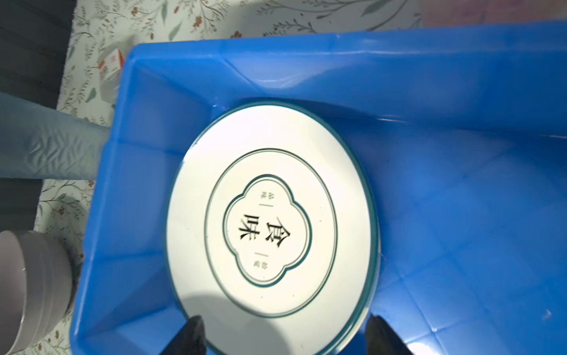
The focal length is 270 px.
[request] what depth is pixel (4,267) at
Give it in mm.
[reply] 414 millimeters
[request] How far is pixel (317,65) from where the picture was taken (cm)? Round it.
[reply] 15 centimeters
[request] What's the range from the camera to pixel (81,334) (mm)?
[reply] 220 millimeters
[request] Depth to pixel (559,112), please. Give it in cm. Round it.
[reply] 13 centimeters
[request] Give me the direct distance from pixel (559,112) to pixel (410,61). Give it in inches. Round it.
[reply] 3 inches
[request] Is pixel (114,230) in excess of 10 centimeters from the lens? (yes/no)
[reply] yes
